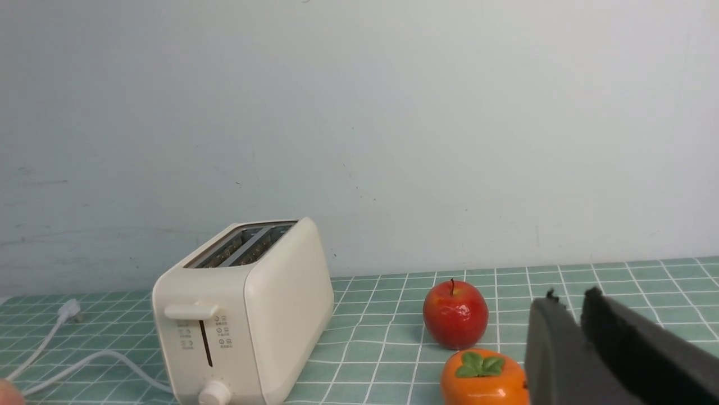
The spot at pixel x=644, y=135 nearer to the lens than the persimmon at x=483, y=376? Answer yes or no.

No.

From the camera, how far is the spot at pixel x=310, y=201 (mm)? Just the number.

847

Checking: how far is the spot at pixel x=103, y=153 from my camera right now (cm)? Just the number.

89.4

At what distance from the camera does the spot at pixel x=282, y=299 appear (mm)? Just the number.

554

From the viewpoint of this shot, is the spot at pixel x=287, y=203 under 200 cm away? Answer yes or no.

Yes.

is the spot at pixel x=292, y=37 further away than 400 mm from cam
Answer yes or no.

Yes.

